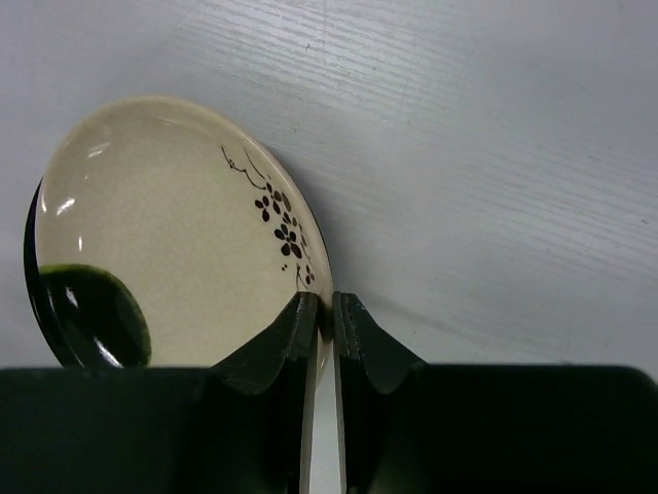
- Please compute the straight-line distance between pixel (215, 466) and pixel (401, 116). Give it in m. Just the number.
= 0.15
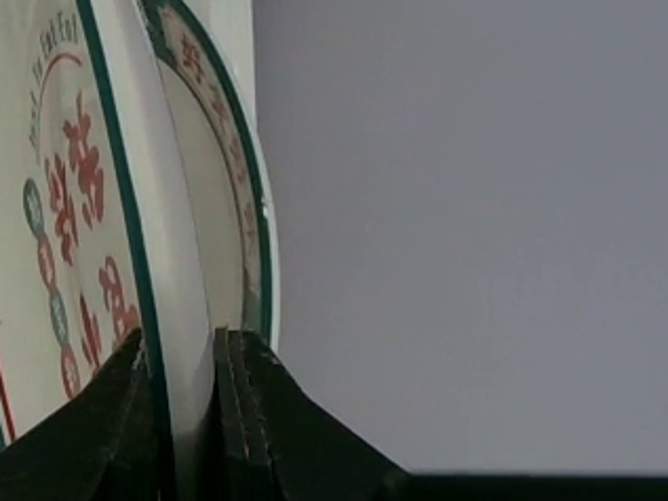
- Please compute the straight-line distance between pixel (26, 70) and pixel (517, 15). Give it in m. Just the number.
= 0.21
